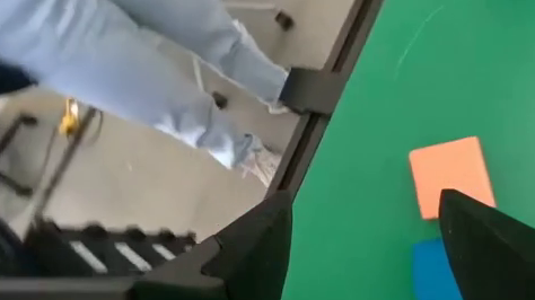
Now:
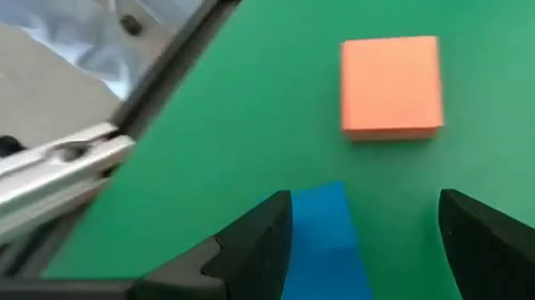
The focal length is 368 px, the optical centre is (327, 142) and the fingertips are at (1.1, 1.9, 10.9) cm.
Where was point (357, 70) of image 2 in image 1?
[423, 171]
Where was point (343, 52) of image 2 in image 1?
[411, 158]
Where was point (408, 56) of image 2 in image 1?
[459, 154]
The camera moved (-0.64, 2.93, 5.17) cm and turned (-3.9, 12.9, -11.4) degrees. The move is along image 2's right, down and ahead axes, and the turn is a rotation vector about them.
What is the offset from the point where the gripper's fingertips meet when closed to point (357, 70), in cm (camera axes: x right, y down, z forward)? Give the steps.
In image 1: (423, 171)
Lens distortion: small
Corrected for the turn = (423, 171) rotated by (3.9, -12.9, 11.4) degrees = (333, 155)
Shift in y = 155 − 70 = 85 px
Pixels from centre = 155 − 142 = 13 px
Depth = (focal length × move down − pixels from centre × move ahead) ÷ shift = (368 × 2.93 − 13 × 5.17) ÷ 85 = (1078.24 − 67.21) ÷ 85 = 1011.03 ÷ 85 = 11.9 cm
Right of the camera = (x − centre x) × depth ÷ focal length = (357 − 327) × 11.9 ÷ 368 = 1.0 cm
Down from the camera = (y − centre y) × depth ÷ focal length = (70 − 142) × 11.9 ÷ 368 = -2.3 cm
Offset = (right, down, depth) − fingertips = (1.0, -2.3, 11.9) − (1.1, 1.9, 10.9) = (-0.1, -4.2, 1.0) cm
Would closing now pinch that exact spot? no
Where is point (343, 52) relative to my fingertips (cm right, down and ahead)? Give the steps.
In image 1: (411, 158)
Lens distortion: small
Corrected for the turn = (411, 158) rotated by (3.9, -12.9, 11.4) degrees = (325, 141)
Shift in y = 141 − 52 = 89 px
Pixels from centre = 141 − 142 = -1 px
Depth = (focal length × move down − pixels from centre × move ahead) ÷ shift = (368 × 2.93 − (-1) × 5.17) ÷ 89 = (1078.24 − (-5.17)) ÷ 89 = 1083.41 ÷ 89 = 12.2 cm
Right of the camera = (x − centre x) × depth ÷ focal length = (343 − 327) × 12.2 ÷ 368 = 0.5 cm
Down from the camera = (y − centre y) × depth ÷ focal length = (52 − 142) × 12.2 ÷ 368 = -3.0 cm
Offset = (right, down, depth) − fingertips = (0.5, -3.0, 12.2) − (1.1, 1.9, 10.9) = (-0.6, -4.9, 1.3) cm
Would closing now pinch that exact spot? no
